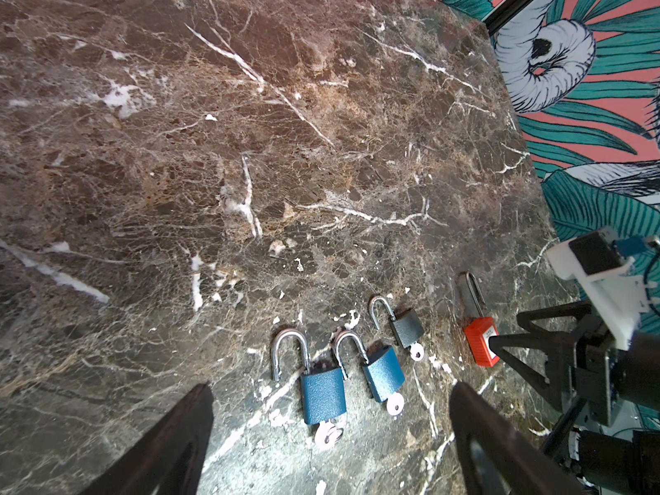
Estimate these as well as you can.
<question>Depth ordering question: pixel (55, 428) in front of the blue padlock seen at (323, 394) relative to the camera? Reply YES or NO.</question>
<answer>YES</answer>
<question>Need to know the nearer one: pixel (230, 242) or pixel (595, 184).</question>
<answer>Pixel (230, 242)</answer>
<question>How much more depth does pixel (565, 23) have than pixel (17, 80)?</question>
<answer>About 15.3 in</answer>
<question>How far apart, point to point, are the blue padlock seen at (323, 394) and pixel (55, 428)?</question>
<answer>About 6.6 in</answer>
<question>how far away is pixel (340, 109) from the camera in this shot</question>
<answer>About 12.8 in</answer>
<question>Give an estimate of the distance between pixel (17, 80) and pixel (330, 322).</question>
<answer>About 11.1 in</answer>
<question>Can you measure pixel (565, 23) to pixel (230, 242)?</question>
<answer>About 31.3 in</answer>
